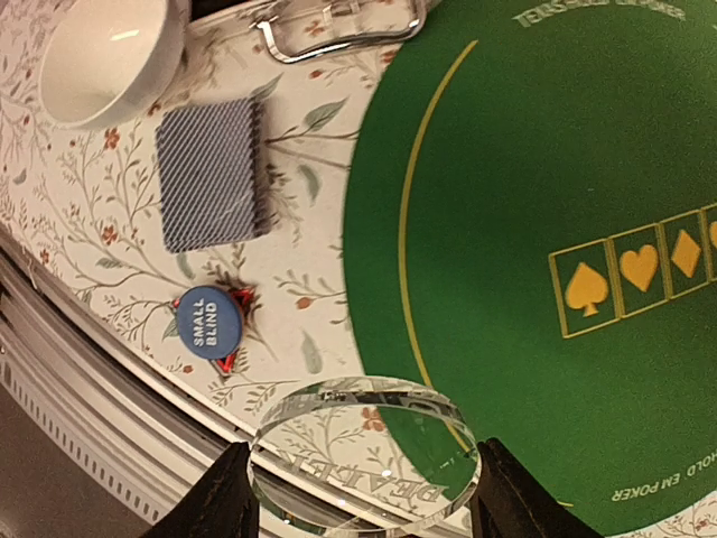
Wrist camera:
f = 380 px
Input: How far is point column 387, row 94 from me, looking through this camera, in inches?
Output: Point column 387, row 94 sits about 8.7 inches away.
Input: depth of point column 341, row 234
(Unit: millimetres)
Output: That's 230 millimetres.
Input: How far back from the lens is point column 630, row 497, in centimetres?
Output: Maybe 21.7 centimetres.
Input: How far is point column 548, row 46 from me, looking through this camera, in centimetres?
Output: About 20.4 centimetres.
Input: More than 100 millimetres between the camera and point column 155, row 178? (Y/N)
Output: Y
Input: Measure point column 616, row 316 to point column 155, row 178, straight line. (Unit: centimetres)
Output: It comes to 33.2 centimetres.
